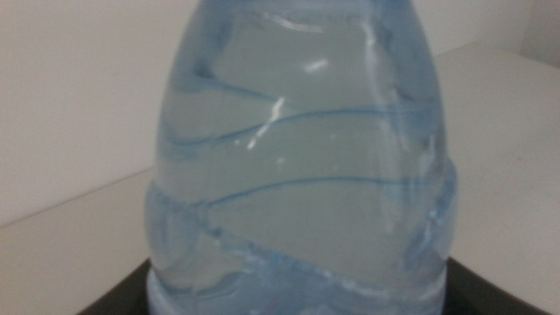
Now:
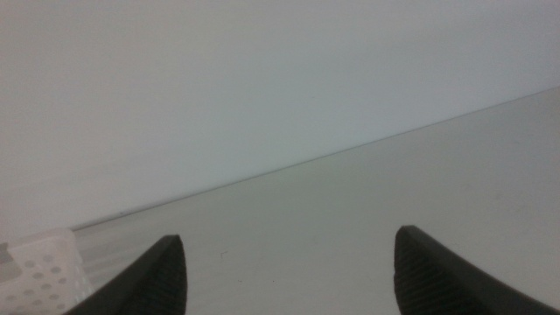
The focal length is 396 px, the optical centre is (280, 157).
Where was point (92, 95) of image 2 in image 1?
out of view
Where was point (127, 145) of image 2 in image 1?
out of view
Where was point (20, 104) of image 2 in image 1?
out of view
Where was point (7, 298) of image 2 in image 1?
out of view
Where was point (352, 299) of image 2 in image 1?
out of view
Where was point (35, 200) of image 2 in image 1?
out of view
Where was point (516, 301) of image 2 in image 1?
on the gripper
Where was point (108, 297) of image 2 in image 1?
on the gripper
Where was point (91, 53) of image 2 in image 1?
out of view
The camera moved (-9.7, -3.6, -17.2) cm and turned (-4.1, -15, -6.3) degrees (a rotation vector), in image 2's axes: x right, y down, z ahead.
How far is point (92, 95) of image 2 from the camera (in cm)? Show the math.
In image 1: out of view, so can't triangulate
Depth ~ 45.1 cm
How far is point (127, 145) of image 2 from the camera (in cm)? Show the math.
In image 1: out of view, so can't triangulate
Depth ~ 49.8 cm
